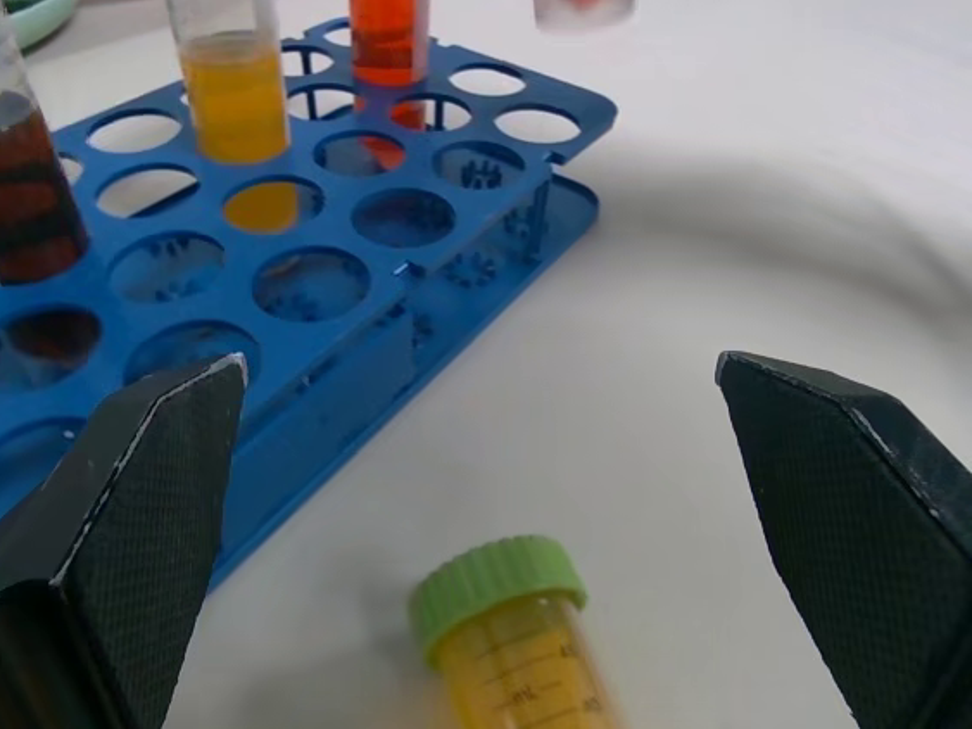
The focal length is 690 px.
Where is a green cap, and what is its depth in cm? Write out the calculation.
Pixel: (496, 588)
Endpoints: (412, 622), (570, 562)
Size in pixels = √((570 - 412)² + (622 - 562)²) = 169 px
Real size ≈ 3.5 cm
Depth = focal length × real size / size in pixels = 690 × 3.5 / 169 = 14.3 cm
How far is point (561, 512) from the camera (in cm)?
17.2
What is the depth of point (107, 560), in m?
0.061
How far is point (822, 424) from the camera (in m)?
0.076
